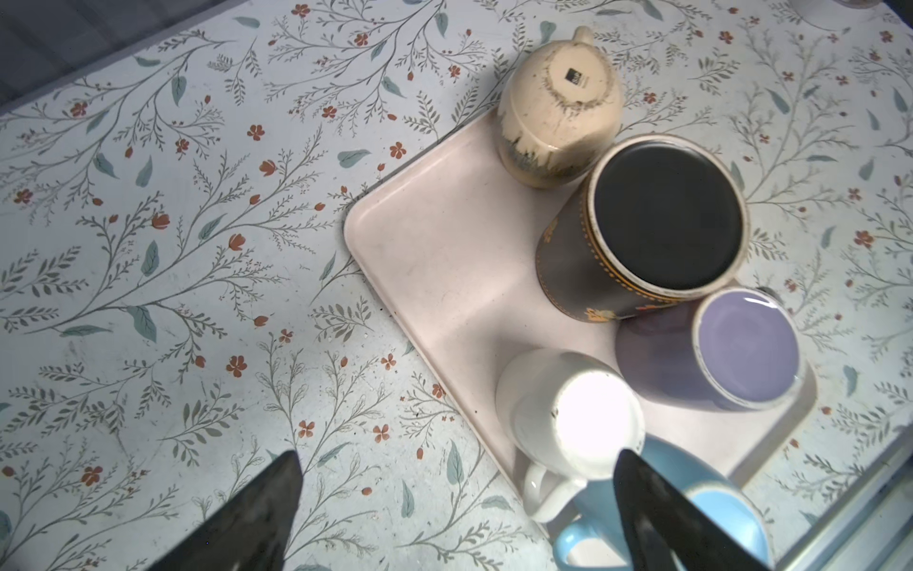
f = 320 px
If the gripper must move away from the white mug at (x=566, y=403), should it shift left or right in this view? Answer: left
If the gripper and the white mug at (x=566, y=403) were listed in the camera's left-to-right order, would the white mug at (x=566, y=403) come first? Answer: no
